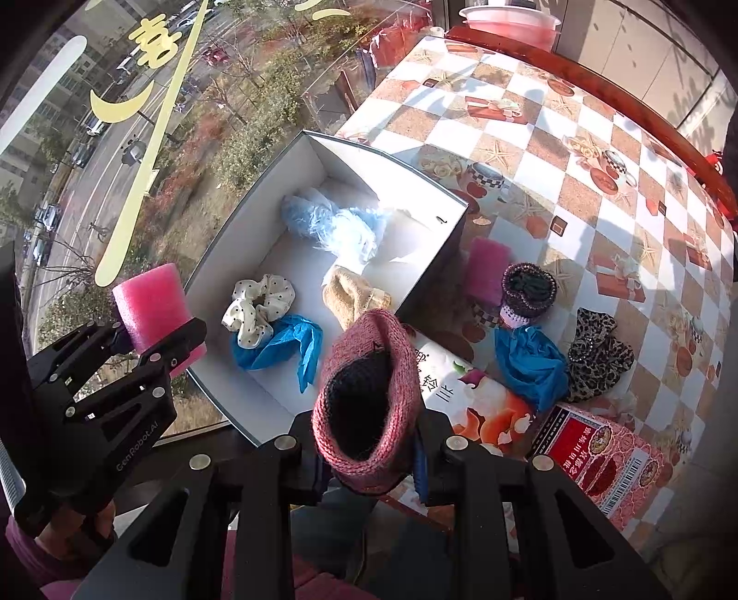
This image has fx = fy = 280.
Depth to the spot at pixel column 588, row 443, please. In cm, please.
15.6
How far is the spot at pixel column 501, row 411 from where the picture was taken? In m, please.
0.220
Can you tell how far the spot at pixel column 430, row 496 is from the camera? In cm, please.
6.5
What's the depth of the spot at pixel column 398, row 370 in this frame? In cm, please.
9.1
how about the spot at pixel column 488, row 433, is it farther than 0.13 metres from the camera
Yes
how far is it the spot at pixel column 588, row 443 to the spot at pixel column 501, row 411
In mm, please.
86
